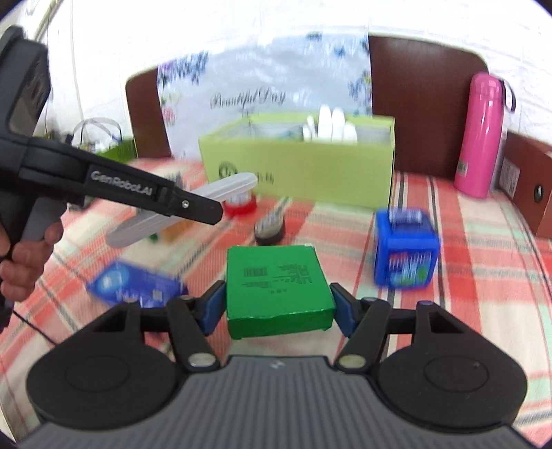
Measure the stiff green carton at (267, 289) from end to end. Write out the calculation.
Physical span ≈ 4.9 cm
Endpoints: (226, 294), (327, 283)
Apparent span = √((327 - 226)² + (294 - 283)²) = 102 px
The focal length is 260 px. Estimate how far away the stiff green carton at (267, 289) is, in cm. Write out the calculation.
Distance = focal length × physical span / apparent span = 260 × 4.9 / 102 = 12.5 cm
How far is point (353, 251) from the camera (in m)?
0.265
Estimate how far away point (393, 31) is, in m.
0.314
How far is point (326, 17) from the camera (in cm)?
34.4
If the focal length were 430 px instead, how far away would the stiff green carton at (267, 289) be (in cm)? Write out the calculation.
Distance = focal length × physical span / apparent span = 430 × 4.9 / 102 = 20.7 cm
